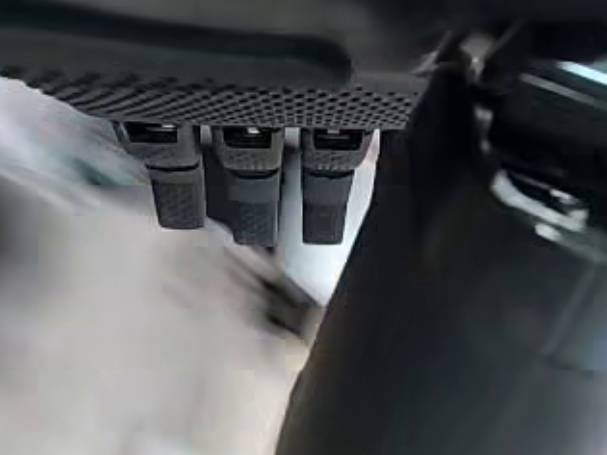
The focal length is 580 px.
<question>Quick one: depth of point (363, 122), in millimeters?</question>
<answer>91mm</answer>
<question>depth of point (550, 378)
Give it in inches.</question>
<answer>2.7in</answer>
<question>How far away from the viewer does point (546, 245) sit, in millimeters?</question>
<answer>64mm</answer>
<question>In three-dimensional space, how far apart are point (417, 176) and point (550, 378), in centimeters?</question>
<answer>2.9cm</answer>
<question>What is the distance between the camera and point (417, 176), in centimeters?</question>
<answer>7.4cm</answer>
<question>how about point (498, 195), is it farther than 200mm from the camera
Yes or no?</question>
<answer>No</answer>
